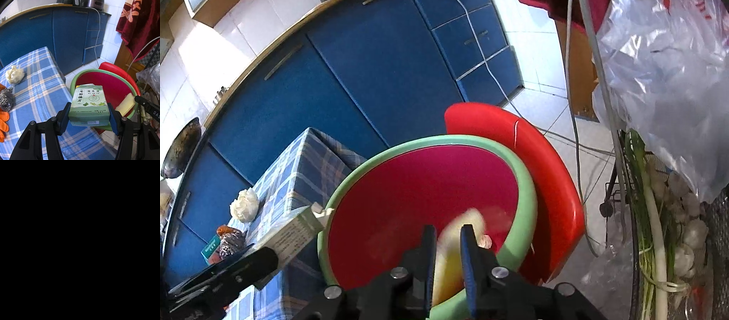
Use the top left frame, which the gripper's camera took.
* **width of the pale green cardboard ear-drop box at (x=89, y=106) in scene:** 5 centimetres
* **estimated 3D distance, the pale green cardboard ear-drop box at (x=89, y=106) to the blue plaid tablecloth bench at (x=42, y=98):** 11 centimetres
